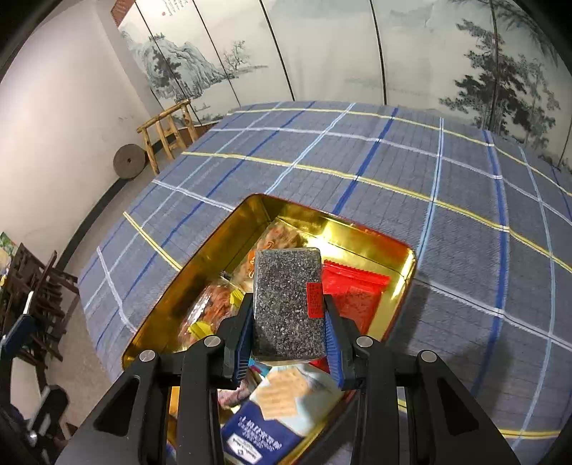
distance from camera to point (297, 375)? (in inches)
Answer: It's about 5.1 in away.
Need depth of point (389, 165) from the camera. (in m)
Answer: Estimated at 0.304 m.
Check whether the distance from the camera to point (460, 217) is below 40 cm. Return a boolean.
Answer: True
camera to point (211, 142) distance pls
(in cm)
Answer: Point (211, 142) sits about 54.4 cm away.
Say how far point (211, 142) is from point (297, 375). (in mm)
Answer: Best guess: 593 mm.
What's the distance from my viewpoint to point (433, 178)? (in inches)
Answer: 10.5 in from the camera.
